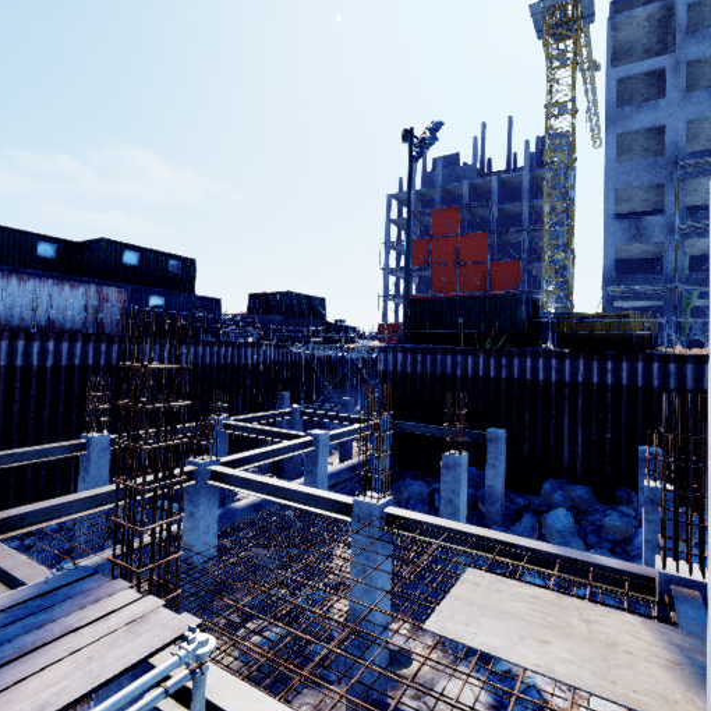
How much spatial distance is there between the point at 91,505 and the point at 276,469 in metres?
16.4

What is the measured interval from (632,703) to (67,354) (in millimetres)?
19528

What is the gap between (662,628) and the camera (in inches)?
207

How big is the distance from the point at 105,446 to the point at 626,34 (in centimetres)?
4329

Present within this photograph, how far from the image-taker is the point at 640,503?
14993 millimetres

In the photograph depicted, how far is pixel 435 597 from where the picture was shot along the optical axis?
13.8m

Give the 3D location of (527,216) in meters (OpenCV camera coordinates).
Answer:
(22.22, -18.08, 56.90)

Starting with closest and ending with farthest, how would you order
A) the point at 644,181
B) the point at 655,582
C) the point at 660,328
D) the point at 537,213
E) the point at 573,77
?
the point at 655,582 → the point at 644,181 → the point at 660,328 → the point at 573,77 → the point at 537,213

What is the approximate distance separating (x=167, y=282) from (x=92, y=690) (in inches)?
1066

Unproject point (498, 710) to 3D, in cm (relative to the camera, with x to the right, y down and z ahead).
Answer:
(272, 673, 889)

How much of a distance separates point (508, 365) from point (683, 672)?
15660 millimetres

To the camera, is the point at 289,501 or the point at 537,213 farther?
the point at 537,213

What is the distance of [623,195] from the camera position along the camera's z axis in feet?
110

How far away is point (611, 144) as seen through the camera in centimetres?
3112

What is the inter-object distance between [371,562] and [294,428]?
14081 millimetres

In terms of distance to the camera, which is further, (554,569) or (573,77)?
(573,77)

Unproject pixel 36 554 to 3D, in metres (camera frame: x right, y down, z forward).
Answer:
(-10.36, 6.41, 14.81)

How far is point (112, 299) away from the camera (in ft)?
70.0

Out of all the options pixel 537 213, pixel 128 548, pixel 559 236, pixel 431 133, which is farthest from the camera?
pixel 537 213

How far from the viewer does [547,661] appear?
15.2 ft

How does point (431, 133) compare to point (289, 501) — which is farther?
point (431, 133)

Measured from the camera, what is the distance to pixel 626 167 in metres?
30.7

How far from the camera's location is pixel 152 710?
463cm
